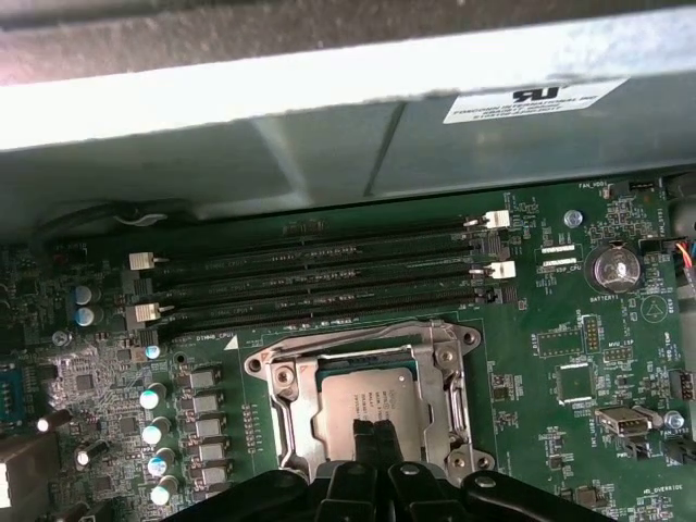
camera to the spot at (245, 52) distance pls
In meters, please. It's about 0.038 meters away.
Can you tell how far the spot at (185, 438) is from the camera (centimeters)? Estimated at 18.6 centimeters.
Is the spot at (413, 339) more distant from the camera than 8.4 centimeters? Yes
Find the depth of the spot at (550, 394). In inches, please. Maybe 7.5 inches.
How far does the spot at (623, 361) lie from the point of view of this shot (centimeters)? Approximately 19.1 centimeters.
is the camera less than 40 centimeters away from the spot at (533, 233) Yes
